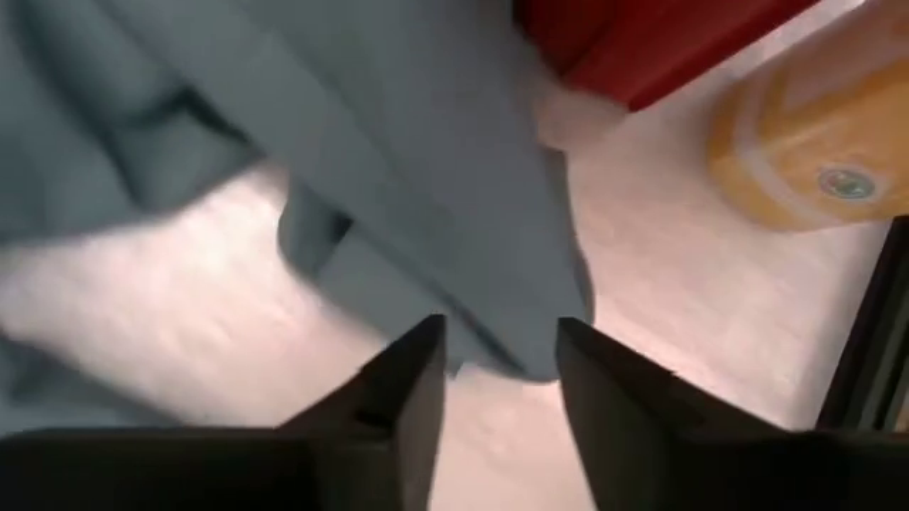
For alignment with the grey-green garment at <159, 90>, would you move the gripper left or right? left
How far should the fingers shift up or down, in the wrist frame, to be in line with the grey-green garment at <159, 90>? up: 5.4 centimeters
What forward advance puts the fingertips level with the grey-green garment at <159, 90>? 9.0 centimeters
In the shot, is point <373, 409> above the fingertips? no
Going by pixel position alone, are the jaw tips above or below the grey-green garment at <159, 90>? below
